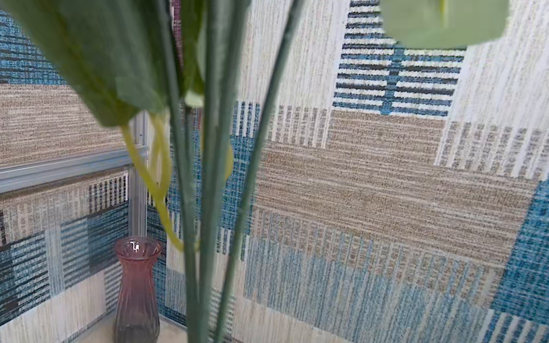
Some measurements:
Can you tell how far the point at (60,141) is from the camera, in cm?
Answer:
57.1 centimeters.
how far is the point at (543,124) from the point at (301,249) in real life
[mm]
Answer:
376 millimeters.
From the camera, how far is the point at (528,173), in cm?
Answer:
55.6 centimeters.
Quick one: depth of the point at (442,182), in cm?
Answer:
58.7 centimeters.
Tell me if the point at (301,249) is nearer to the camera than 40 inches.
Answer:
Yes.
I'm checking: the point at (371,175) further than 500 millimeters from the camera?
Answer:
Yes.
